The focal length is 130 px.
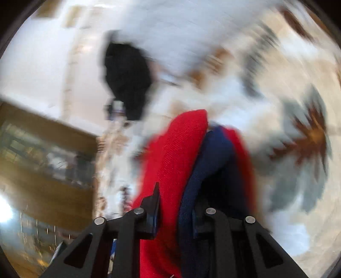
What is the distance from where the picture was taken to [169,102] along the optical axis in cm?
35.5

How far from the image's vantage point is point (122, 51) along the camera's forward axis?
461 millimetres

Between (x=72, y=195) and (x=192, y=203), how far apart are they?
127.6 cm

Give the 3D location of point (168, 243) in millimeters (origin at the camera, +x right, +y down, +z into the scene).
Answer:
(-3, 68, 79)

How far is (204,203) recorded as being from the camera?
0.086m

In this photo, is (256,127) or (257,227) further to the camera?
(256,127)

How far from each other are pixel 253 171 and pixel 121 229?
0.158 metres

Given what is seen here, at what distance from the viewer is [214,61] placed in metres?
0.236

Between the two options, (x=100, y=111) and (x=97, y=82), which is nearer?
(x=97, y=82)

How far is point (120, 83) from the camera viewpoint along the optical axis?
457 millimetres

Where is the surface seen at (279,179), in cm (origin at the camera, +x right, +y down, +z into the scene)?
(12.5, 3.4, 11.3)

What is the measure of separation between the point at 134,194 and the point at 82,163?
1.056 m

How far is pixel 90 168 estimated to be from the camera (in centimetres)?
110.5

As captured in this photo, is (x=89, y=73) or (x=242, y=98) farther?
(x=89, y=73)

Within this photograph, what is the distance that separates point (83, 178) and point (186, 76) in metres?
1.235

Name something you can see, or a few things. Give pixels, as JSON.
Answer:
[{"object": "red garment", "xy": [176, 149]}]

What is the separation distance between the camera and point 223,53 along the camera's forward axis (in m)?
0.216

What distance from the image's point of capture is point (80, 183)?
3.221 ft
